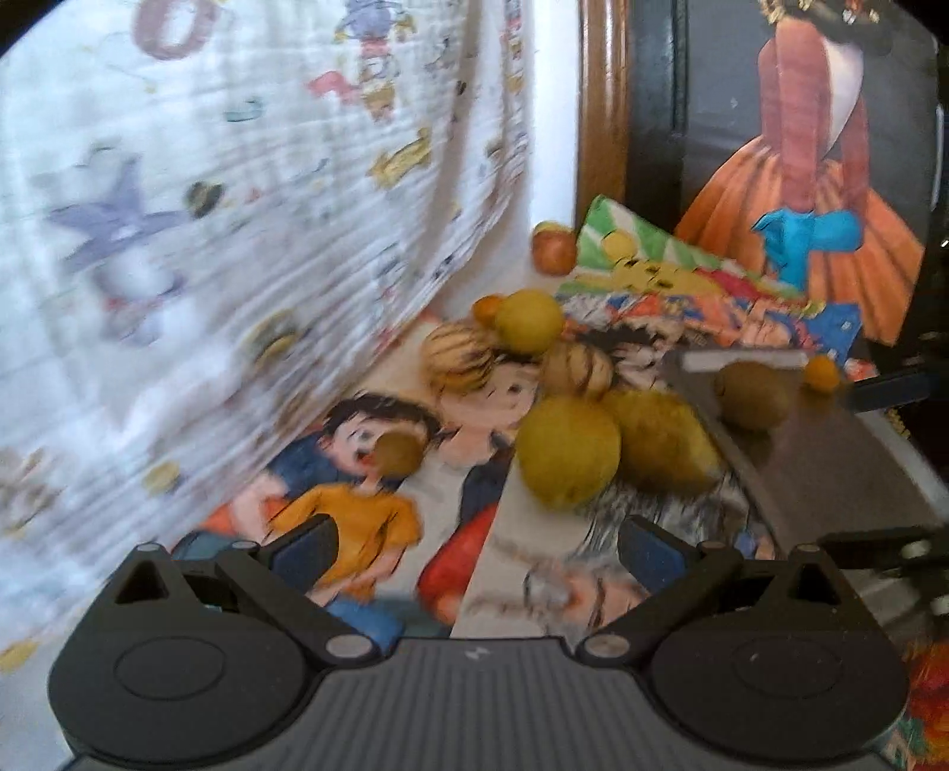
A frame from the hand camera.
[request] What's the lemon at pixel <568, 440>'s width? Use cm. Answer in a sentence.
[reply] To grasp the lemon at pixel <568, 440>, the gripper must open about 5.2 centimeters.
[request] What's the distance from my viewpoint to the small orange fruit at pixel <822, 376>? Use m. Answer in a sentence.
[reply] The small orange fruit at pixel <822, 376> sits 0.309 meters from the camera.
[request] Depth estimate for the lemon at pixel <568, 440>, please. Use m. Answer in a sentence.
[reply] Measured from the camera, the lemon at pixel <568, 440> is 0.208 meters away.
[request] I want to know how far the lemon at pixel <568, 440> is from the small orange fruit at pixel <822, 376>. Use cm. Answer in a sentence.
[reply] The direct distance between the lemon at pixel <568, 440> and the small orange fruit at pixel <822, 376> works out to 29.2 centimeters.
